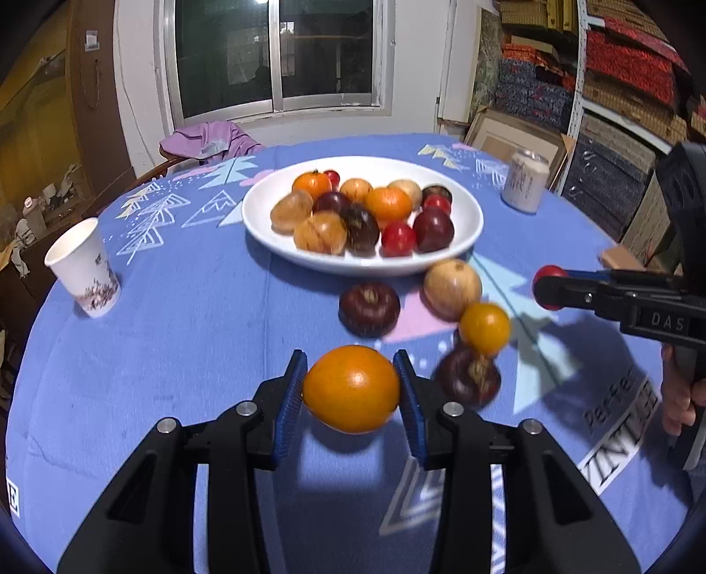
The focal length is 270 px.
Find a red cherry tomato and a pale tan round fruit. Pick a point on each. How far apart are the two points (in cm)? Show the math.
Red cherry tomato: pixel (398, 236), depth: about 21.8 cm
Pale tan round fruit: pixel (452, 284), depth: about 18.2 cm
Difference across the image: about 5.2 cm
Depth difference = 21.8 - 18.2 = 3.6 cm
Straight-line distance = sqrt(difference across the image^2 + depth difference^2) = sqrt(5.2^2 + 3.6^2) = 6.3 cm
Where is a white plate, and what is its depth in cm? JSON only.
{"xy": [378, 170], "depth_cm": 36.0}
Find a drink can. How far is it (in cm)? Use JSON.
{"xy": [528, 174], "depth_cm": 30.0}
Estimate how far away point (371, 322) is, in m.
0.18
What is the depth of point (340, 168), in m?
0.36
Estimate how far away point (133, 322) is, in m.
0.19
